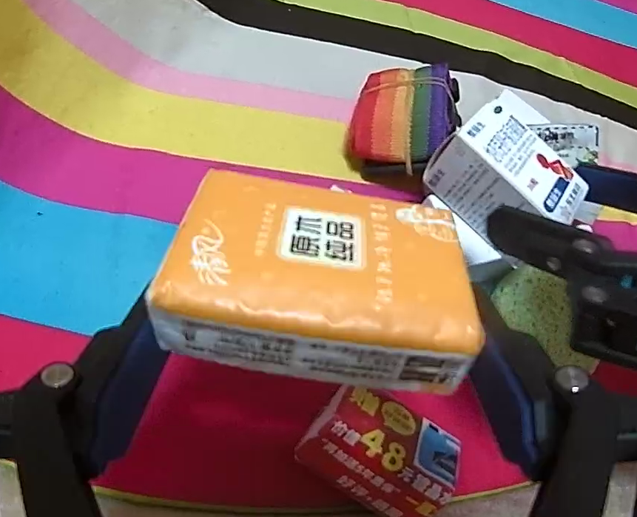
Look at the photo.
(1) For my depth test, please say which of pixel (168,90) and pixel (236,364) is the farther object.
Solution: Ranking pixel (168,90) and pixel (236,364) by depth, the farther comes out as pixel (168,90).
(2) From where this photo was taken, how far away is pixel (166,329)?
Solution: The range from the camera to pixel (166,329) is 96 mm.
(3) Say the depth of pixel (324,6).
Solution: Pixel (324,6) appears at a camera distance of 332 mm.
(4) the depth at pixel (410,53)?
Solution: Seen from the camera, pixel (410,53) lies at a depth of 330 mm.
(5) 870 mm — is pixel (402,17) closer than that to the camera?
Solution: yes
